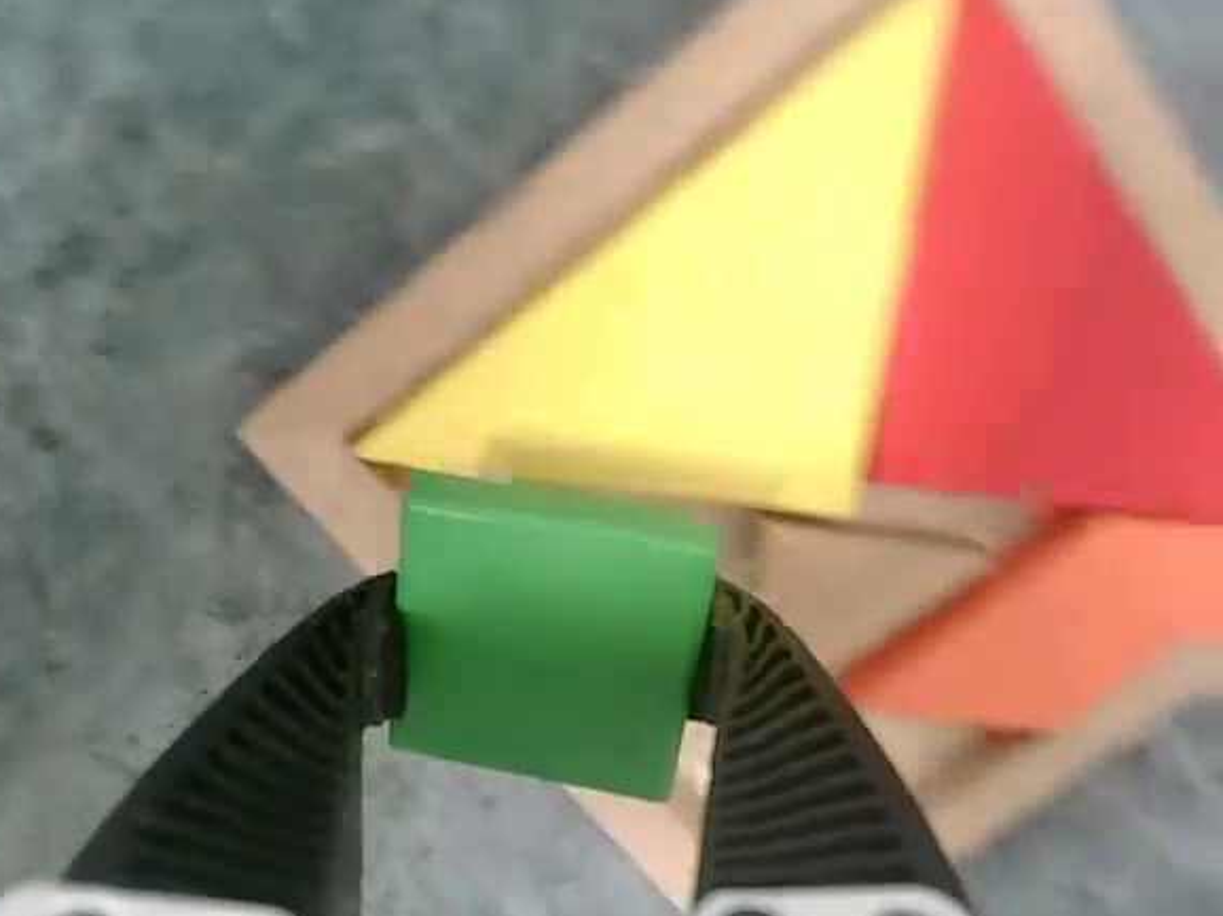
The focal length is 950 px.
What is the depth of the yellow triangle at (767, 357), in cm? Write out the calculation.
Real size ≈ 4.7 cm
Opposite edges: (648, 211), (862, 472)
Size in pixels = √((862 − 648)² + (472 − 211)²) = 338 px
Distance from the camera = focal length × real size ÷ size in pixels = 950 × 4.7 ÷ 338 = 13.2 cm
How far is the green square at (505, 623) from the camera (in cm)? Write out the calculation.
Real size ≈ 3.6 cm
Opposite edges: (399, 603), (694, 659)
Size in pixels = √((694 − 399)² + (659 − 603)²) = 300 px
Distance from the camera = focal length × real size ÷ size in pixels = 950 × 3.6 ÷ 300 = 11.4 cm
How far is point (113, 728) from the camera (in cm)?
14.9
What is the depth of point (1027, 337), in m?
0.131
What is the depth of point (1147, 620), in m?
0.144
